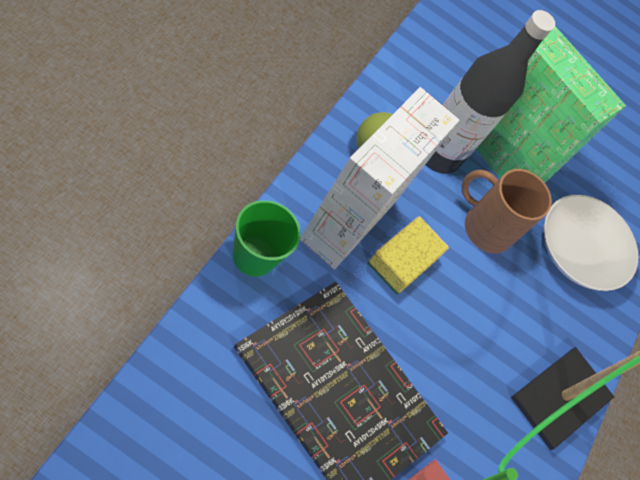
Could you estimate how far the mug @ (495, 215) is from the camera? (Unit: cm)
115.7
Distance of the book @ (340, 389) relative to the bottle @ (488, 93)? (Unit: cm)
42.0
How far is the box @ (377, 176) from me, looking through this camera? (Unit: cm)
96.0
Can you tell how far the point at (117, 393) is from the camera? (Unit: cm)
98.0
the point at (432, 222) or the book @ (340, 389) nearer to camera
book @ (340, 389)
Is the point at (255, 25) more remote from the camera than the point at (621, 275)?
Yes.
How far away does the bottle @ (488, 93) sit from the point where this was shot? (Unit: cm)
109.7
